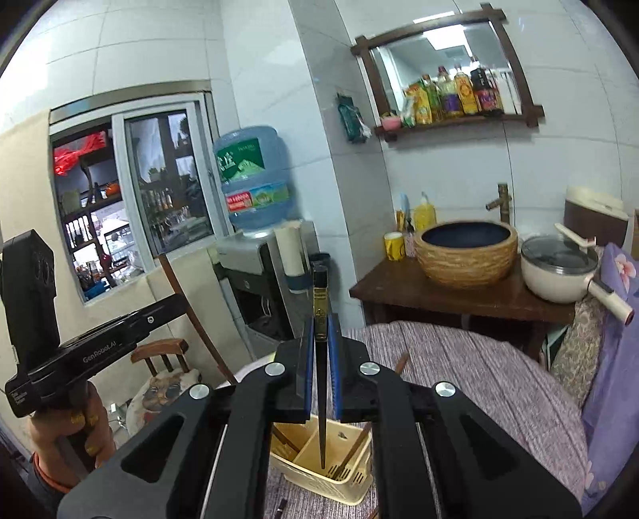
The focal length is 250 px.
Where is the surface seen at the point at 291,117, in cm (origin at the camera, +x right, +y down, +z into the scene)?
(-10.5, -54.6, 83.6)

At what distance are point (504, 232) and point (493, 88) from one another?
0.537 meters

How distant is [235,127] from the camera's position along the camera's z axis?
103.4 centimetres

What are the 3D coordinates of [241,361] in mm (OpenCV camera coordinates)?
(-390, 518, 1117)

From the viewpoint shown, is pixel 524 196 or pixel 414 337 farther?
pixel 524 196

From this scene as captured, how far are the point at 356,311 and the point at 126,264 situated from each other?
1027mm

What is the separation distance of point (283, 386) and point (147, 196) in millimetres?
1094

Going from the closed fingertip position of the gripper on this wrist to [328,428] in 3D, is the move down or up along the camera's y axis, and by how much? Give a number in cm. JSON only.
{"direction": "down", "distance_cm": 16.5}

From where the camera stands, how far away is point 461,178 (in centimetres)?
87.7

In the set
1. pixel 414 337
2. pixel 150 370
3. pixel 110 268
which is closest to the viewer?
pixel 414 337

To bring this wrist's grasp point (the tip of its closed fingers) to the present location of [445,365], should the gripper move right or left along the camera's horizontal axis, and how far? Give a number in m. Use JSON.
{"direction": "right", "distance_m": 0.264}

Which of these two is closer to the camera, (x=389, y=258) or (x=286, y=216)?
(x=286, y=216)

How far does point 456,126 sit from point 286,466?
116.2 cm

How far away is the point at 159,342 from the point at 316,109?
1011 mm

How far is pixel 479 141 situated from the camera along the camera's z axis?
2.494ft

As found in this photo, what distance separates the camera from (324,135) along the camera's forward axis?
0.786 metres

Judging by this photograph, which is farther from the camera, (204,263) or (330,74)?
(204,263)

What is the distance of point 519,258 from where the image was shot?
0.723 metres

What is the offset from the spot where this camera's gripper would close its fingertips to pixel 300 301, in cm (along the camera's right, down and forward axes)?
(-7.2, 13.0, 81.0)

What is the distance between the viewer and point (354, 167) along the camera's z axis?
2.967ft

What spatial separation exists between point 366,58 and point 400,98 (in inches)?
10.46

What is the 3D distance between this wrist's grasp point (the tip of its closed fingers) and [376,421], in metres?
0.070

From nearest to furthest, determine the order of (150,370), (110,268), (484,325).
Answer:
(484,325) < (150,370) < (110,268)

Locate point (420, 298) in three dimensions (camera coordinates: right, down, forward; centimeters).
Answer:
(31.6, 12.4, 71.2)

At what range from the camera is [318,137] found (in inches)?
31.66

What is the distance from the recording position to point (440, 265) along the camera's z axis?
26.34 inches

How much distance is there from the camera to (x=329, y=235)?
0.953 meters
